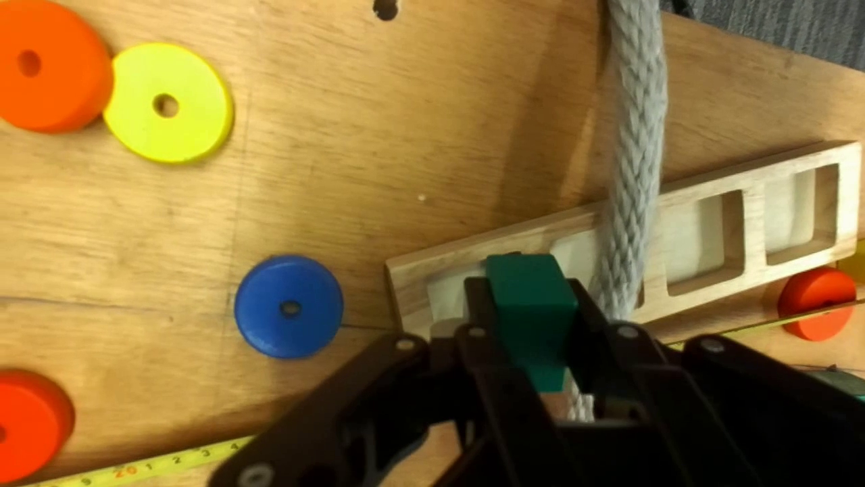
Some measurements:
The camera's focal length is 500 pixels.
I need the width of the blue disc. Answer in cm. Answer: Roughly 3.6 centimetres.
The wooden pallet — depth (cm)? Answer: The camera is 22.0 centimetres from the wooden pallet.
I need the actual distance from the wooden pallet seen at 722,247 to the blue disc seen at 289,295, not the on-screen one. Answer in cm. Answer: Roughly 18.5 centimetres.
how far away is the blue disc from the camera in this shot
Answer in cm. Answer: It's roughly 17.3 centimetres from the lens.
